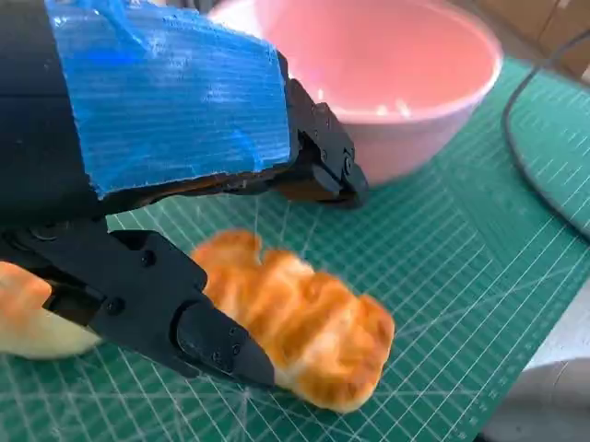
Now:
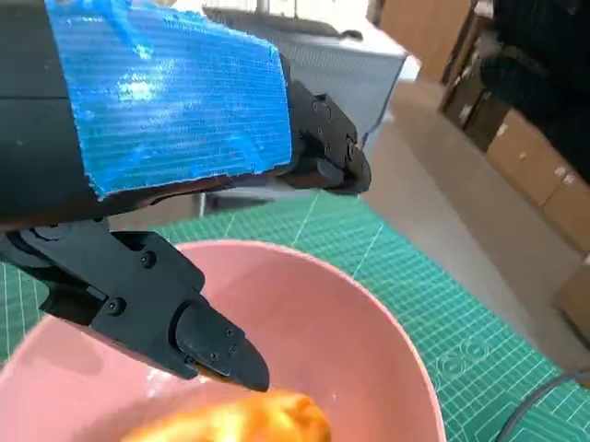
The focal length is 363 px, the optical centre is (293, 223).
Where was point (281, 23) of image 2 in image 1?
out of view
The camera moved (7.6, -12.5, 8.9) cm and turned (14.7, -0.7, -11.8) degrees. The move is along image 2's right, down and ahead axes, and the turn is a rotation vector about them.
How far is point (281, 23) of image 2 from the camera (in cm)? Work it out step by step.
Match in image 1: out of view, so can't triangulate
Depth ≈ 86.7 cm
